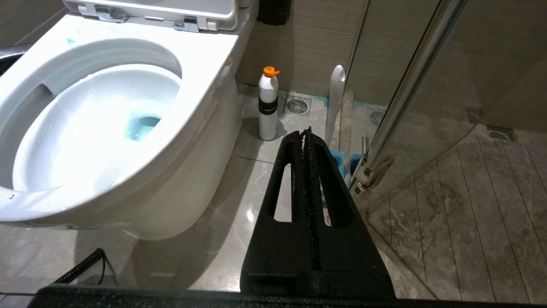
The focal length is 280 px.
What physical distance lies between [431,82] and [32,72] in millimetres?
670

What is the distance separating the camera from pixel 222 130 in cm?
76.0

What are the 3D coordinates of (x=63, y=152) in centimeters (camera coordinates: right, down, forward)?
(-40.6, -0.5, 54.7)

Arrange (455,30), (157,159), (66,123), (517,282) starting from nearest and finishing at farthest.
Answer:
1. (455,30)
2. (157,159)
3. (66,123)
4. (517,282)

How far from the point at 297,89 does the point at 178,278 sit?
2.483 ft

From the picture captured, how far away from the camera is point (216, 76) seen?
52.5cm

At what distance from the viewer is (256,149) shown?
890 mm

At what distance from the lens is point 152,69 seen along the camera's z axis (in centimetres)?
63.4

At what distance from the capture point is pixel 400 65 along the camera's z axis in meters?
0.861

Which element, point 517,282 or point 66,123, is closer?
point 66,123

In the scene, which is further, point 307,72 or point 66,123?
point 307,72

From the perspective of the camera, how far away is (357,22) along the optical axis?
0.834 m

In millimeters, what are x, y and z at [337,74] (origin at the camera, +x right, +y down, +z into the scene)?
(121, -143, 493)

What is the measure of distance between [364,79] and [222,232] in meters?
0.662

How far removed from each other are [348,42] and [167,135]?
0.697 meters

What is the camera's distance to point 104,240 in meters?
0.721

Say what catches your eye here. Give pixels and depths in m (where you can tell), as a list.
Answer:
- toilet brush (335, 91): 0.522 m
- glass shower door (427, 85)
- white bottle (268, 107): 0.819 m
- toilet bowl (201, 56): 0.556 m

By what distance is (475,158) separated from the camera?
0.891m
